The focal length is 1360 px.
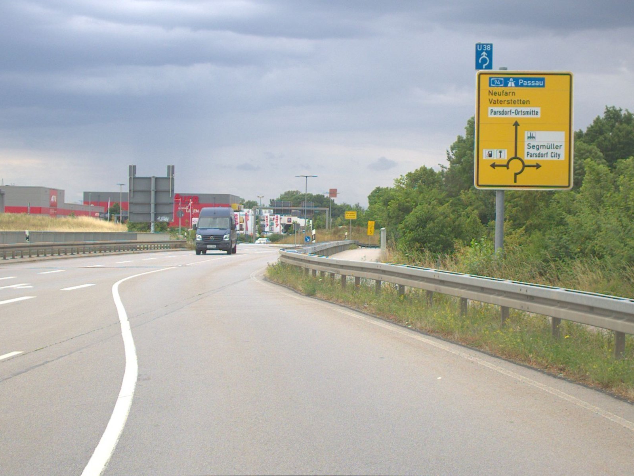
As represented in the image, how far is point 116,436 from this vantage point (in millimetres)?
9693

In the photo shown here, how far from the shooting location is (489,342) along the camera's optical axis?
16518 mm

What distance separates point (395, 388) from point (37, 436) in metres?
3.91

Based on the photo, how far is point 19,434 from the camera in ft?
31.9

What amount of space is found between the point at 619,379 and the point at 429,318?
769 cm

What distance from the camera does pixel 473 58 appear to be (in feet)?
106

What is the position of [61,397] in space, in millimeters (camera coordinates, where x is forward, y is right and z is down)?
(11722, -2214, 1370)

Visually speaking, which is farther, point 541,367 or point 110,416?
point 541,367

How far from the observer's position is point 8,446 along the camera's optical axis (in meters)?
9.17

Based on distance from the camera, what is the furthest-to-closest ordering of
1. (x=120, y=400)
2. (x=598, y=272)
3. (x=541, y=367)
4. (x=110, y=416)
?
(x=598, y=272)
(x=541, y=367)
(x=120, y=400)
(x=110, y=416)

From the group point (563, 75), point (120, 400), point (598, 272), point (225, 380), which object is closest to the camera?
point (120, 400)

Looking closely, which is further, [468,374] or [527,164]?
[527,164]

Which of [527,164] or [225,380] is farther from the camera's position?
[527,164]

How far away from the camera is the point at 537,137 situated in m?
32.2

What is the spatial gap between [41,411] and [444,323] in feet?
29.7

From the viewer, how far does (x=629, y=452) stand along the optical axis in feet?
29.7

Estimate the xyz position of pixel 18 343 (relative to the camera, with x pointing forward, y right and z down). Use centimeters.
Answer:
(1711, -378, 132)

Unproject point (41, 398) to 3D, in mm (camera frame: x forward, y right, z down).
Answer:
(11704, -2382, 1373)

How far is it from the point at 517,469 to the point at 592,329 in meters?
8.29

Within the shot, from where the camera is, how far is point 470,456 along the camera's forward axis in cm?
896

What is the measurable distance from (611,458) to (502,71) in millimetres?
24130

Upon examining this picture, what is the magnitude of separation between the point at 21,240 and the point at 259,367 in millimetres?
46605

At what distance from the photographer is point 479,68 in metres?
32.2
